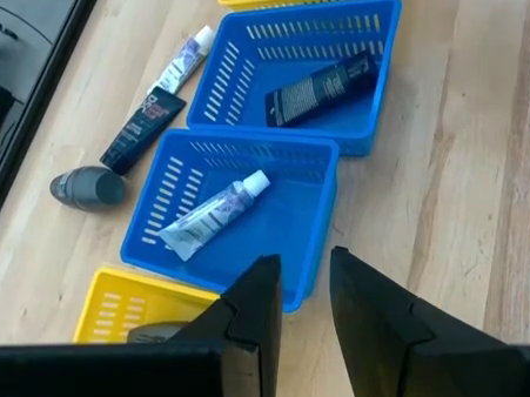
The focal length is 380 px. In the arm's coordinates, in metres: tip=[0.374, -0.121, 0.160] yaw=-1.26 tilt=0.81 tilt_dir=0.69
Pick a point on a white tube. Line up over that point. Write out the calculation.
White tube: at (186, 235)
Where the gripper would land: (373, 312)
Error right in the image ≈ -0.142 m
Error up in the image ≈ 0.065 m
Image right, in the arm's axes = (cos(yaw), sin(yaw)) = (cos(-1.26), sin(-1.26)) = (0.306, -0.952)
Image up, in the arm's axes = (-sin(yaw), cos(yaw)) = (0.952, 0.306)
Move = error right × image right + error up × image up = -0.142 × (0.306, -0.952) + 0.065 × (0.952, 0.306) = (0.018, 0.155) m
New position = tip + move = (0.374, -0.121) + (0.018, 0.155) = (0.392, 0.034) m
Distance to move = √(0.018² + 0.155²) = 0.156 m
Already lined up (within 0.02 m)? 0.156 ≥ 0.02, so no
